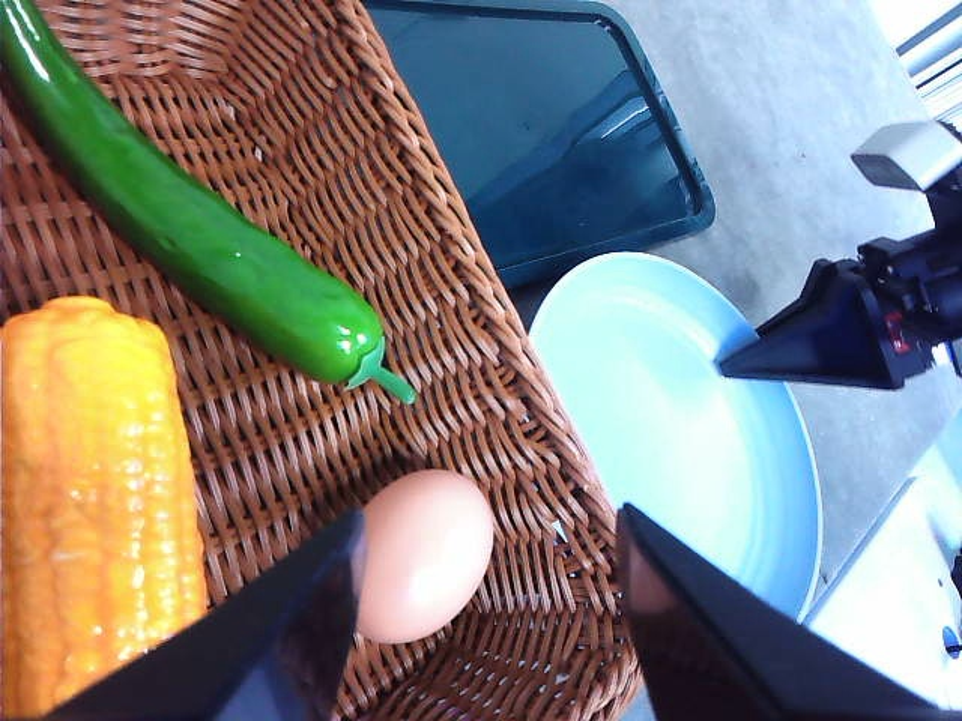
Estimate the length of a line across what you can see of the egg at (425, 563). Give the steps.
Real size ≈ 5.1 cm
Endpoints: (421, 637), (431, 470)
Apparent size = √((431 − 421)² + (637 − 470)²) = 167 px
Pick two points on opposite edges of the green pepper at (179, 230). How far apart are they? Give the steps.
Real size ≈ 2.9 cm
Endpoints: (153, 260), (214, 192)
Apparent size = √((214 − 153)² + (260 − 192)²) = 91 px
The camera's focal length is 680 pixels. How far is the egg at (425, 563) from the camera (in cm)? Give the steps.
Distance from the camera = focal length × real size / apparent size = 680 × 5.1 / 167 = 20.8 cm
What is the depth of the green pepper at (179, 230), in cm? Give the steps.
Distance from the camera = focal length × real size / apparent size = 680 × 2.9 / 91 = 21.7 cm
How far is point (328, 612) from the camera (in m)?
0.101
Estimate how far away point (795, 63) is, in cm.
64.7
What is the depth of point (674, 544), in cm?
10.9
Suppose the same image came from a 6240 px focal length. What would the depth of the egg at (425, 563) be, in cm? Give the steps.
Distance from the camera = focal length × real size / apparent size = 6240 × 5.1 / 167 = 190.6 cm
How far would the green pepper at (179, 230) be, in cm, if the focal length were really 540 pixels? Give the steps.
Distance from the camera = focal length × real size / apparent size = 540 × 2.9 / 91 = 17.2 cm
